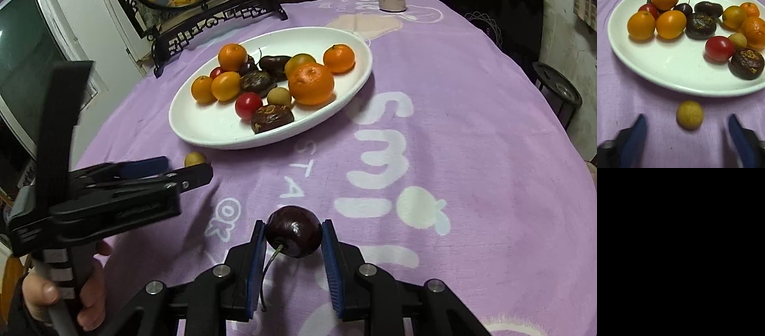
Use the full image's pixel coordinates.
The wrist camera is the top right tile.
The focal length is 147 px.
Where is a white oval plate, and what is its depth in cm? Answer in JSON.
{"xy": [677, 74], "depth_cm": 15.5}
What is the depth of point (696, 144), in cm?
12.3
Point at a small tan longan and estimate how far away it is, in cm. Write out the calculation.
Pixel: (689, 115)
Opposite edges: (676, 115), (703, 115)
Apparent size = 703 - 676 = 27 px
Actual size ≈ 2.3 cm
Distance from the camera = focal length · actual size / apparent size = 147 · 2.3 / 27 = 12.5 cm
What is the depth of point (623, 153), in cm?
7.0
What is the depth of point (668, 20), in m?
0.163
